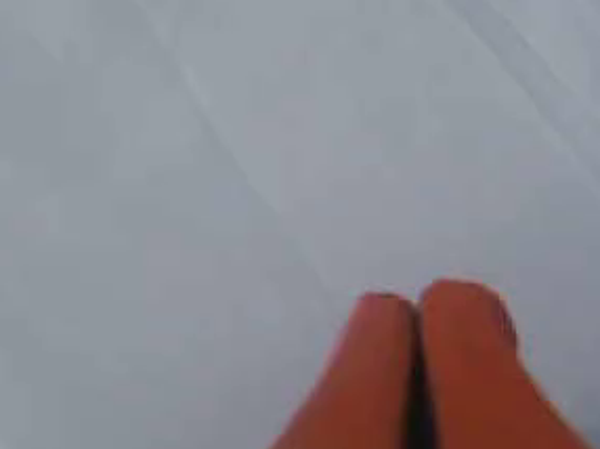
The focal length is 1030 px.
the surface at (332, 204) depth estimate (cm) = 74.2
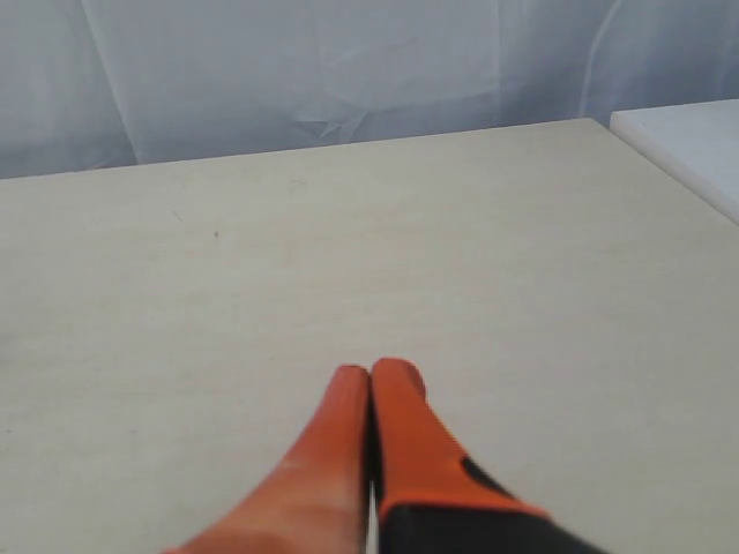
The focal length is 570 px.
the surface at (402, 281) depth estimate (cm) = 43.7
